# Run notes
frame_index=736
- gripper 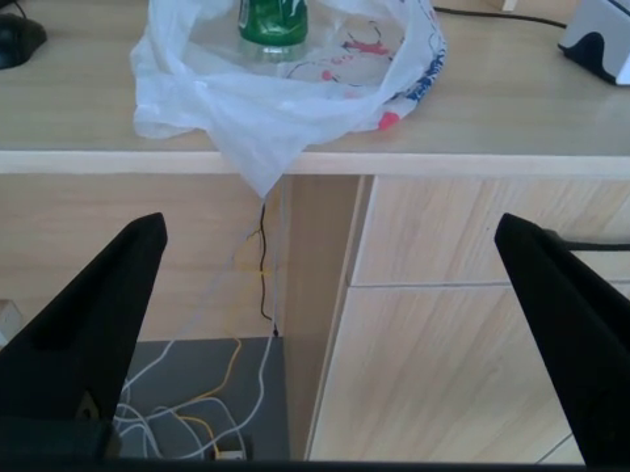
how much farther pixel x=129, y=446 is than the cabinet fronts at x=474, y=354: 51.8 centimeters.
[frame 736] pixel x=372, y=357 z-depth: 51.5 centimeters.
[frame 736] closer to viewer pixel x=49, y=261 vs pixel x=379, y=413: Pixel x=379, y=413.
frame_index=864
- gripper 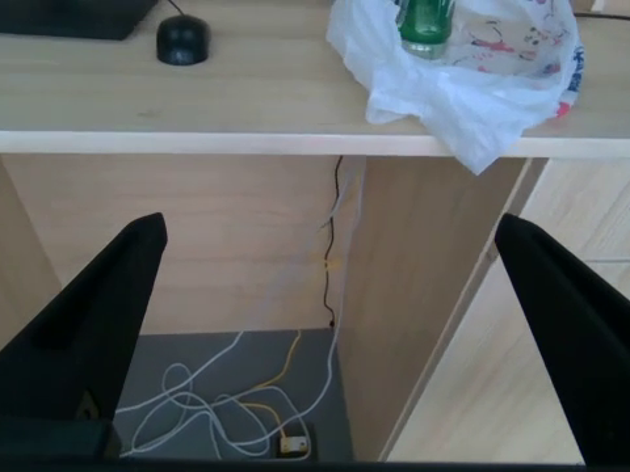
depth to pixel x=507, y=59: 47.9 centimeters.
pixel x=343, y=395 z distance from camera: 117.8 centimeters.
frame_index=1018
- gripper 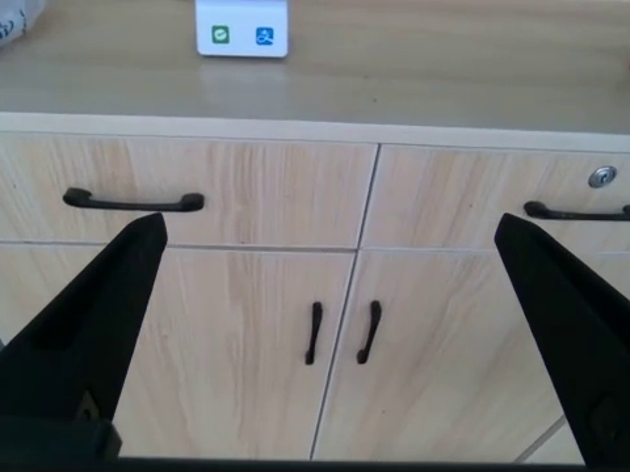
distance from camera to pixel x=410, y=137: 39.0 centimeters.
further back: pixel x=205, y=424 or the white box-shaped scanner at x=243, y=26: Pixel x=205, y=424.
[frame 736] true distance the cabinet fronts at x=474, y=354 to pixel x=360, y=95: 36.8 centimeters.
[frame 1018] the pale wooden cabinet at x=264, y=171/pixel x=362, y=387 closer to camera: The pale wooden cabinet at x=264, y=171.
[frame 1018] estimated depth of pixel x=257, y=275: 50.1 centimeters.
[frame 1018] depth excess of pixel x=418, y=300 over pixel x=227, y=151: 15.4 centimeters.
